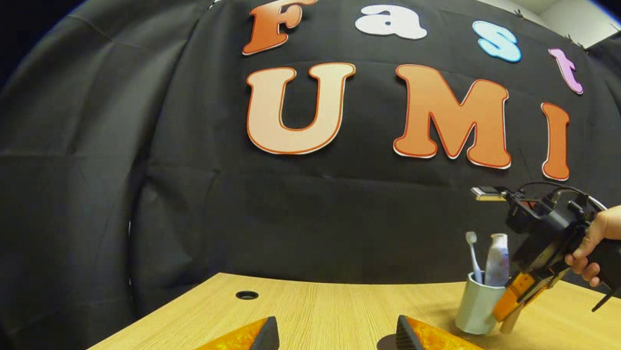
At what distance from the camera does the cup near (477, 307) appear?
Around 256 millimetres
Could you check which is nearer to the camera, the spot at pixel (367, 277) or the spot at pixel (486, 291)?
The spot at pixel (486, 291)
Pick the nearer of the spot at pixel (371, 306) and the spot at pixel (344, 121).
The spot at pixel (371, 306)
Which one is closer up, the spot at pixel (211, 83) or the spot at pixel (417, 200)?
The spot at pixel (417, 200)
Checking: how far is the spot at pixel (417, 200) from the cup near (477, 307)?
Around 371 millimetres
How far back from the lens is the spot at pixel (165, 76)?
Around 583 millimetres
